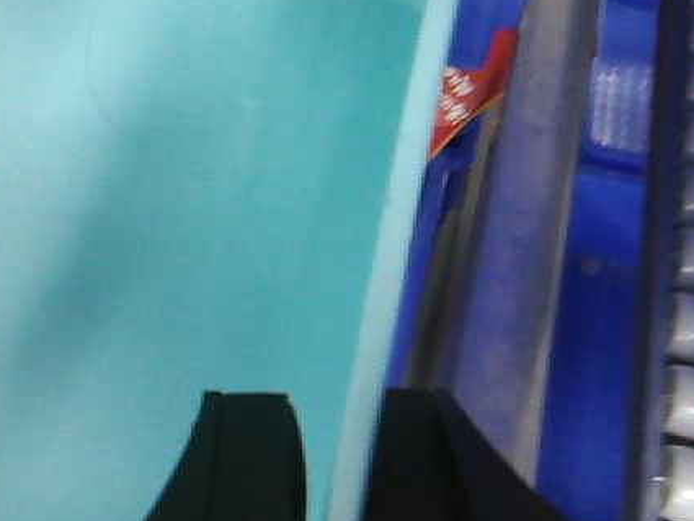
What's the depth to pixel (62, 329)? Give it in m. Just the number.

0.209

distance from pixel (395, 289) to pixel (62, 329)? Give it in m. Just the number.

0.117

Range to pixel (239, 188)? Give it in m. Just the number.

0.213

